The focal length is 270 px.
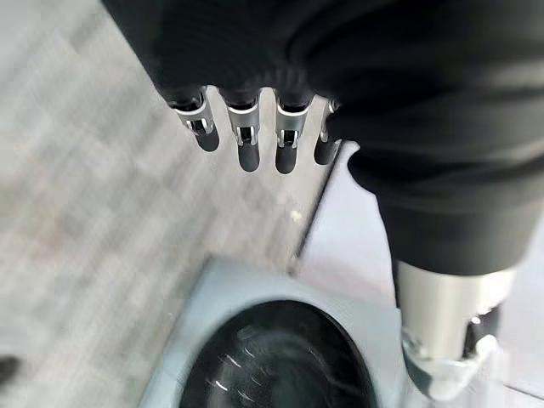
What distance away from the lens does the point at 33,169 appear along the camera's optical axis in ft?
1.748

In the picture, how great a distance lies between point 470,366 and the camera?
77mm

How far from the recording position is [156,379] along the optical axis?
68.4 cm

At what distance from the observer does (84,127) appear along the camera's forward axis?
59.6 cm

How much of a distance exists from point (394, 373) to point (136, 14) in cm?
59.3

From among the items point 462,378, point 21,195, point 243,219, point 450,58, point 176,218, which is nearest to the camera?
point 450,58

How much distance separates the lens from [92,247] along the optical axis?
62.9cm

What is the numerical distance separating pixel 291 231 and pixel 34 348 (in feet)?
3.240

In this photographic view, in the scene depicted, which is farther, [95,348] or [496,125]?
[95,348]

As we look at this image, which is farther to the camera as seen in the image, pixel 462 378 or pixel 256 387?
pixel 256 387

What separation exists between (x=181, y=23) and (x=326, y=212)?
48.08 inches

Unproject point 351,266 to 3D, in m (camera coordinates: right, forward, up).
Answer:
(0.301, 1.099, -0.201)

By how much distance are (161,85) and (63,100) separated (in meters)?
0.657

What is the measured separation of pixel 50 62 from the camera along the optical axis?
53.7 cm

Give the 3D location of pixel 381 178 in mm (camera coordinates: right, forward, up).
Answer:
(24, 61, 9)

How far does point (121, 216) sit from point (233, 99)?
67.4 centimetres

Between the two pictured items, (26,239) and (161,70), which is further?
(26,239)

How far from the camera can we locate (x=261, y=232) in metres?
1.152

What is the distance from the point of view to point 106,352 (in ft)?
2.189

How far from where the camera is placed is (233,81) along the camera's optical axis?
0.253 ft

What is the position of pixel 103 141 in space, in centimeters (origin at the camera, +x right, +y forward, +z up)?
(-41.3, 62.8, 18.0)

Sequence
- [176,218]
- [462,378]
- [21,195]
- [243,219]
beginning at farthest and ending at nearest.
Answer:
[243,219] > [176,218] > [21,195] > [462,378]

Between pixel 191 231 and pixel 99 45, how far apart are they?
20.36 inches
